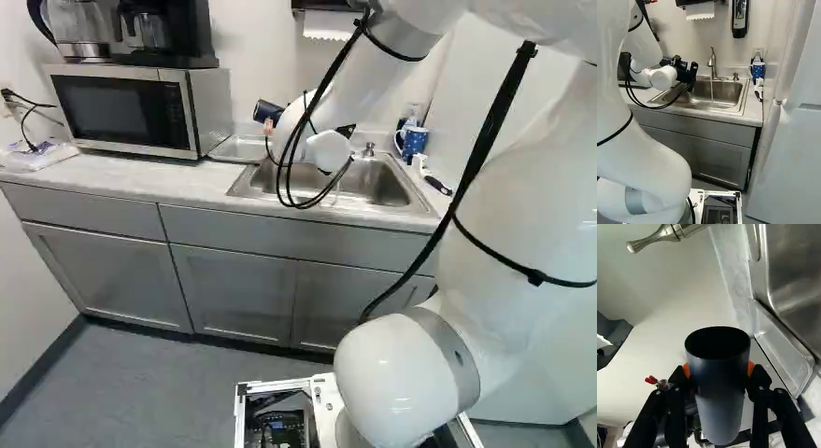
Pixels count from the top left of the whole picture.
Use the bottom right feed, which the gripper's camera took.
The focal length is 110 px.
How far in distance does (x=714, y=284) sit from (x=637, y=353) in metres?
0.533

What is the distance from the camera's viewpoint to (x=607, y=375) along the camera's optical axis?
73.4 centimetres

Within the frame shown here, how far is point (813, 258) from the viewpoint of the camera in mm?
242

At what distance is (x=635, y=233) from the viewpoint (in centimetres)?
33.1

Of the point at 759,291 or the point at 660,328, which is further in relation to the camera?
the point at 660,328

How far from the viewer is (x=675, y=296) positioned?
455 millimetres

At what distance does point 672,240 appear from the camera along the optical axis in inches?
10.61

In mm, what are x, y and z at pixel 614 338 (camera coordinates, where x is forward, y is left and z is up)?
(412, 325, -8)

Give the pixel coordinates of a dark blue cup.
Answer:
(720, 398)

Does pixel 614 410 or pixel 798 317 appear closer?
pixel 798 317

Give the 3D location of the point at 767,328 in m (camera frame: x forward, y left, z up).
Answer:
(0.430, -0.232, 0.029)

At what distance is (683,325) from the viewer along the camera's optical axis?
543 mm

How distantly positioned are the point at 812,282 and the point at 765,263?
13.1 cm

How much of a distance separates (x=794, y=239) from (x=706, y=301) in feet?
1.053

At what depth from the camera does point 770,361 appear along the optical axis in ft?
1.477

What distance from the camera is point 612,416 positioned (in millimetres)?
1162

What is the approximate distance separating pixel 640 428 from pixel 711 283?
444mm

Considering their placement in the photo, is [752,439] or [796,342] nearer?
[752,439]
